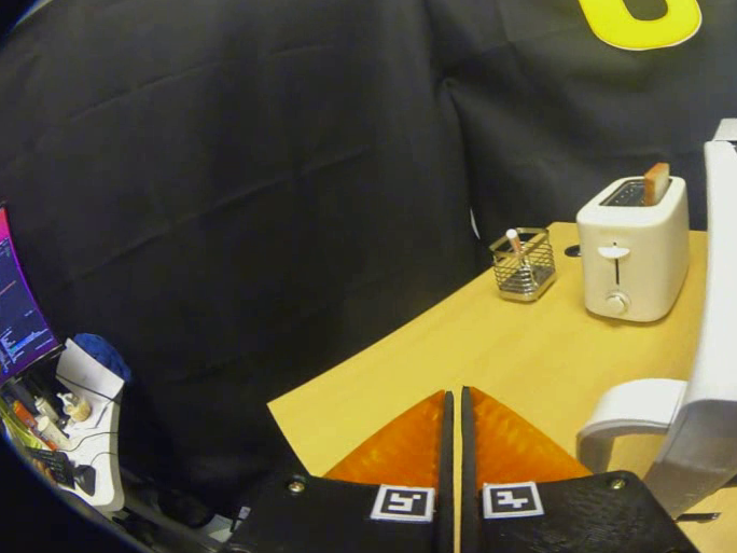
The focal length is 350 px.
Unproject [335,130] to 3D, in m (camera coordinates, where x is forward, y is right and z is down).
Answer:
(0.751, -0.092, -0.377)

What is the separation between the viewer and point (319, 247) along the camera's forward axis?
80.0 cm

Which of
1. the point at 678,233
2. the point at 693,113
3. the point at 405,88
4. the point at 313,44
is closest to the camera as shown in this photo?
the point at 678,233

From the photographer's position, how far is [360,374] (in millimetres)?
489

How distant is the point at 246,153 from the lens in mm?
687

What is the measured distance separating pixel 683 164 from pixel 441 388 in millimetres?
672

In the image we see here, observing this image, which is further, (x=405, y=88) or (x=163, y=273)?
(x=405, y=88)

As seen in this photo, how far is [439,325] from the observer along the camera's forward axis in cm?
55.0

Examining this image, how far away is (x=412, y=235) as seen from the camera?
34.92 inches

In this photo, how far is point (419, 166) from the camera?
0.853 m

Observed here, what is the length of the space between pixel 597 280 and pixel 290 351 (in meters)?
0.685

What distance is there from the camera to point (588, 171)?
65.3 centimetres

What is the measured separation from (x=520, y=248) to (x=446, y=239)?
47.6 cm

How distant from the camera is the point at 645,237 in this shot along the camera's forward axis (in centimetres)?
28.3

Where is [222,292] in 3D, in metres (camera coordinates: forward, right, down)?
(0.732, -0.324, 0.044)

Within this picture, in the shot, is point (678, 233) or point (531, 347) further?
point (531, 347)

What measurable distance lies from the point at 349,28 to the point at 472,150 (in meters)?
0.520
